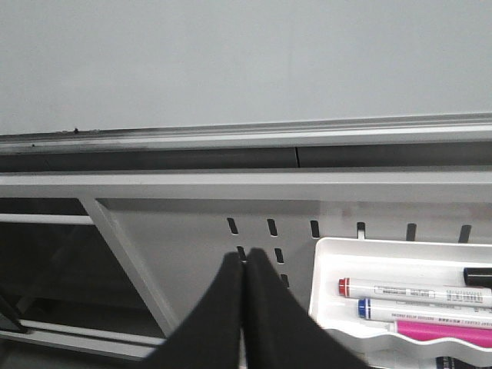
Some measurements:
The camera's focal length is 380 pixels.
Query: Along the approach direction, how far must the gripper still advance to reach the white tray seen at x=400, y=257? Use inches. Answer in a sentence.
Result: The fingertips would draw even with the white tray seen at x=400, y=257 after a forward move of 7.3 inches.
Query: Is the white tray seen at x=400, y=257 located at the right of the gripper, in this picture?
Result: yes
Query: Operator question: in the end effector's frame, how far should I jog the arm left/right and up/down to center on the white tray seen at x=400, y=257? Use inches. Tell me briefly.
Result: You'd move 5.3 inches to the right and 4.5 inches down.
